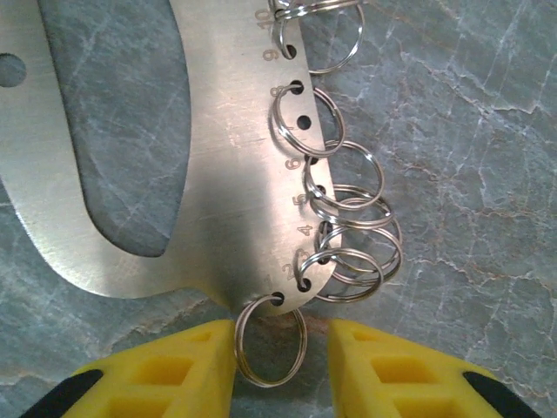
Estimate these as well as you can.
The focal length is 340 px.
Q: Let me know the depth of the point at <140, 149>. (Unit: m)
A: 0.089 m.
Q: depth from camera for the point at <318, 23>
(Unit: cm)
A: 10.0 cm.
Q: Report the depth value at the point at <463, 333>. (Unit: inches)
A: 4.4 in.
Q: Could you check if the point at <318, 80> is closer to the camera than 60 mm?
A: No.
